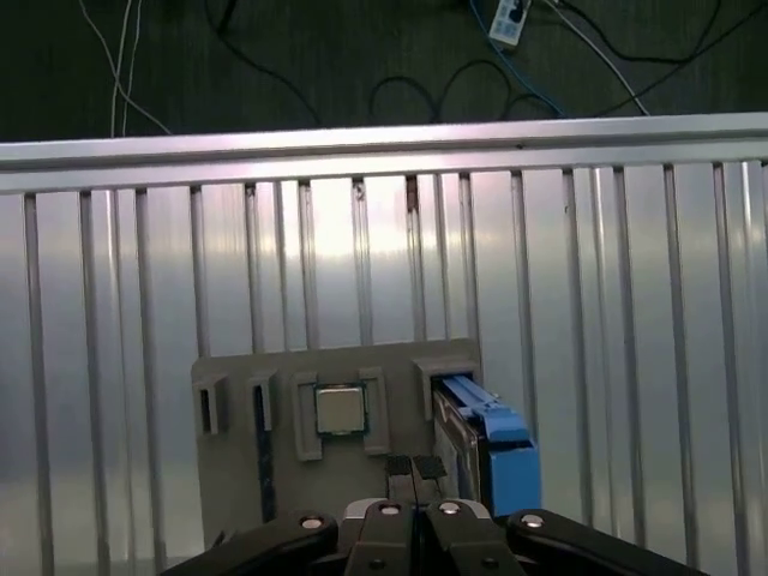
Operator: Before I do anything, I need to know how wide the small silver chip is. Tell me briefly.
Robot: Around 3.4 centimeters across.
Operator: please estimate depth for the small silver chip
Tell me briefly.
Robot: Close to 33.1 centimeters.
